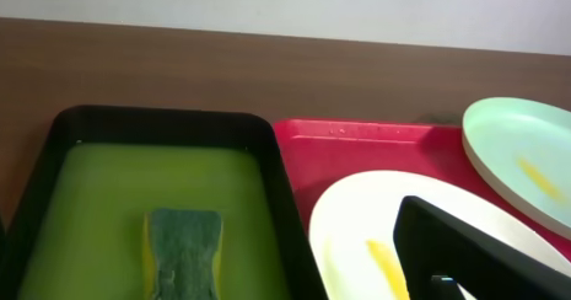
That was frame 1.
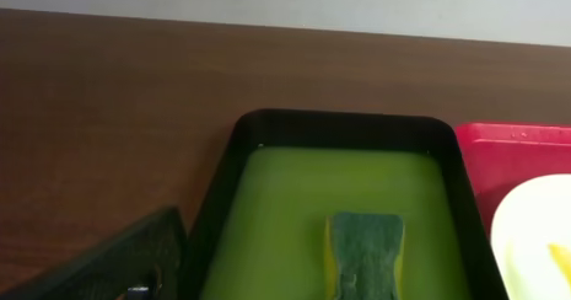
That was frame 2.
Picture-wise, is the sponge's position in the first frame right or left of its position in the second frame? left
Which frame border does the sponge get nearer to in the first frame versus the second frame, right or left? left
